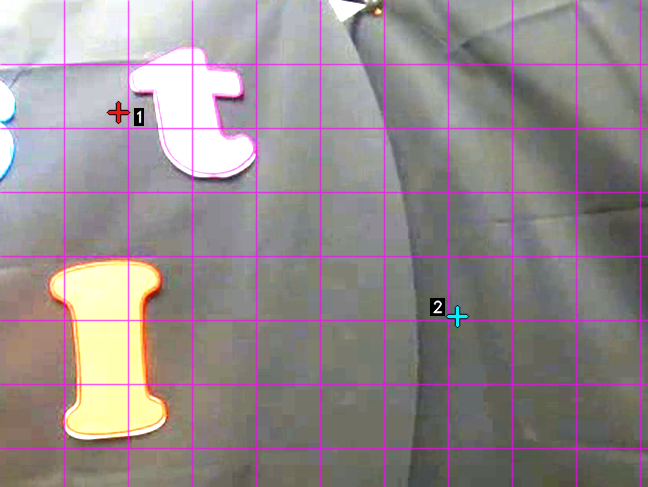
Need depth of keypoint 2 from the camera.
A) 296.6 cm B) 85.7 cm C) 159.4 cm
B
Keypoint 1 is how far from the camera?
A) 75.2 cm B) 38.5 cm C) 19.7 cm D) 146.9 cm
A
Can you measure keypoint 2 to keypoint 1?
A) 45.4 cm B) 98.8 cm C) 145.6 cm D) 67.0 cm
D
